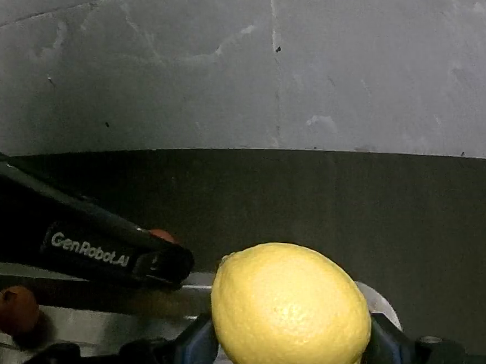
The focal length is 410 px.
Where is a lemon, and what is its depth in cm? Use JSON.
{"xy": [291, 318], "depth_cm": 11.4}
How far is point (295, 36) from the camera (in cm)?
25.9
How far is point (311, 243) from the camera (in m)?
0.240
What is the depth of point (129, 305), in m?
0.203
